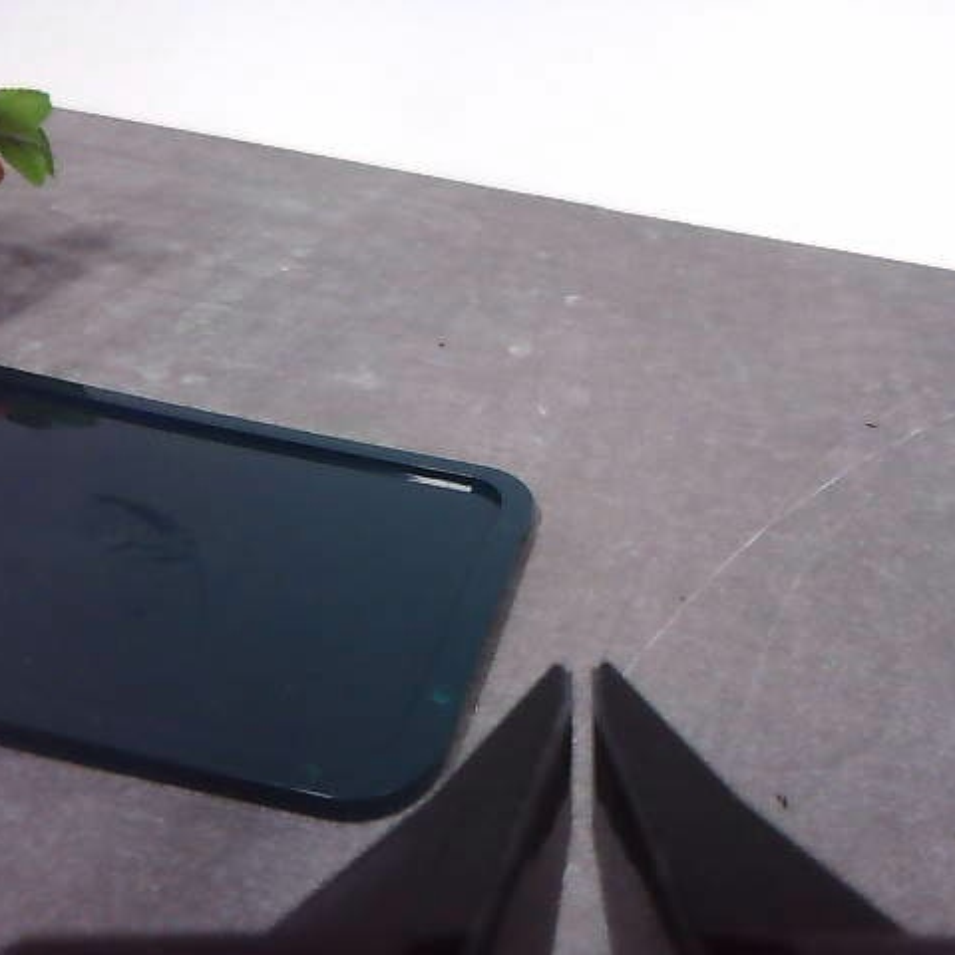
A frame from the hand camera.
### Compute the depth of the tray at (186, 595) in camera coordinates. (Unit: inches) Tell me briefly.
Looks like 11.3 inches.

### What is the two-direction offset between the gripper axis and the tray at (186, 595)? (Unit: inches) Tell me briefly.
Shift 4.9 inches left and 2.7 inches down.

